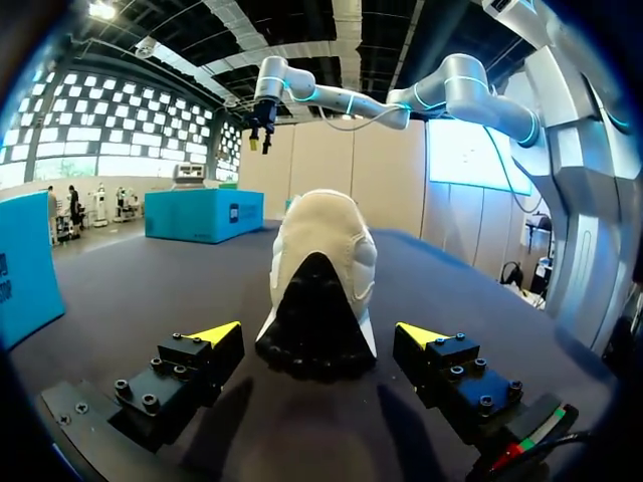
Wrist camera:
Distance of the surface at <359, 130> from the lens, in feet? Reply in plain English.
In camera coordinates, the surface at <359, 130> has a depth of 7.0ft.
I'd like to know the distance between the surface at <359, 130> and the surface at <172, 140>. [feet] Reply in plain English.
The surface at <172, 140> lies at a distance from the surface at <359, 130> of about 19.8ft.
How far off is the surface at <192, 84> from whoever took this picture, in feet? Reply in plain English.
Looking through the camera, the surface at <192, 84> is about 13.7ft away.
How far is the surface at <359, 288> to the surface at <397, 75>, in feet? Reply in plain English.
The straight-line distance between the surface at <359, 288> and the surface at <397, 75> is 20.6ft.
